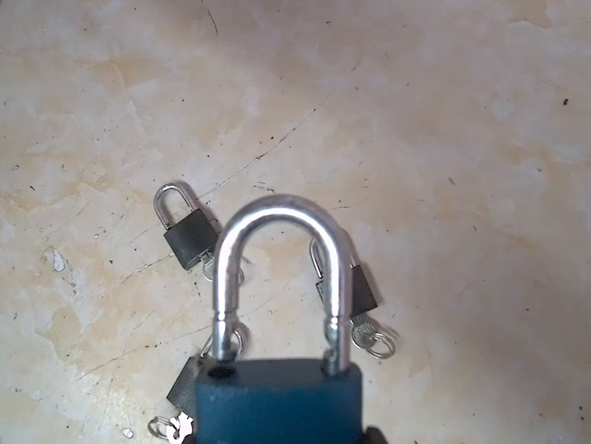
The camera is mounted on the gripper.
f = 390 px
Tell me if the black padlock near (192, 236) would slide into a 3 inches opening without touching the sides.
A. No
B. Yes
B

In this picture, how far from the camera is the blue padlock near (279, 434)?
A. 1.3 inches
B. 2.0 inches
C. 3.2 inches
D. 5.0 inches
C

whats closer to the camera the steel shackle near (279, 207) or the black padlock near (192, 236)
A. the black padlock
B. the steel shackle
B

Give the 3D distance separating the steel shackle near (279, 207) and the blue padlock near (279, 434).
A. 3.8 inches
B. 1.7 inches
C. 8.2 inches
B

